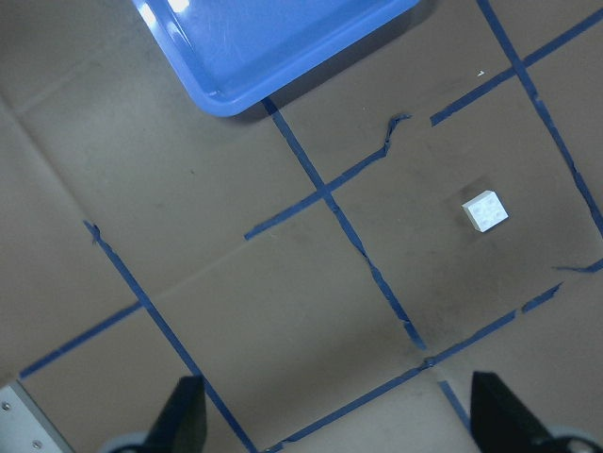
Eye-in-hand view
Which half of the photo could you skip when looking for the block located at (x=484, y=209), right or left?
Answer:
left
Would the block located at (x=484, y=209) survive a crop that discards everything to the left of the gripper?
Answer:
yes
